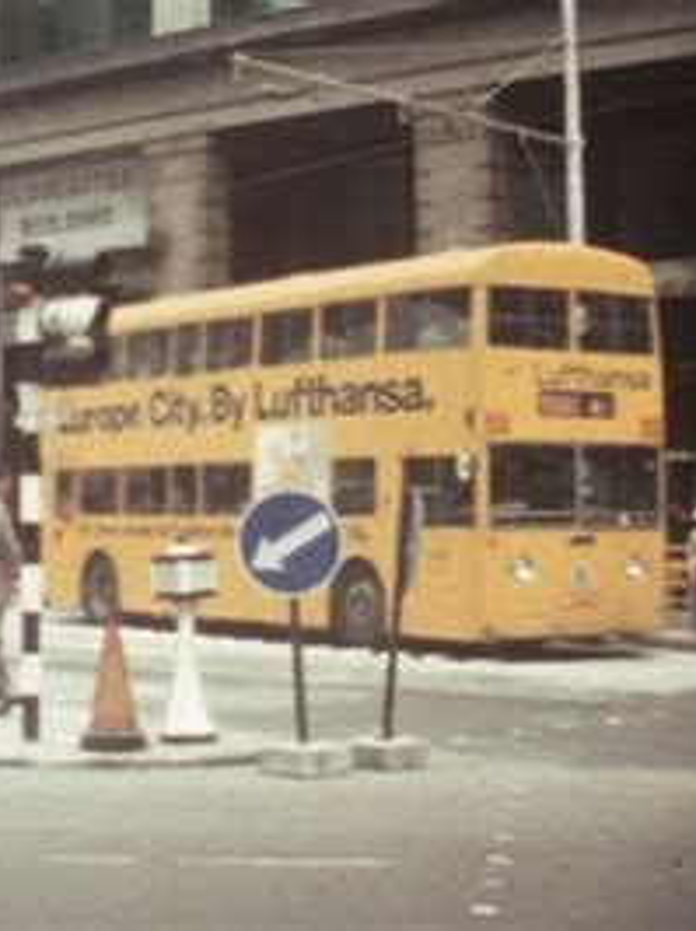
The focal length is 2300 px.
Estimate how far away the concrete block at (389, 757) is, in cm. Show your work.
Edge pixels: (350, 755), (429, 755)
True size ≈ 37.6 cm
Apparent size = 429 - 350 = 79 px
Depth = focal length · true size / apparent size = 2300 · 37.6 / 79 = 1094.7 cm
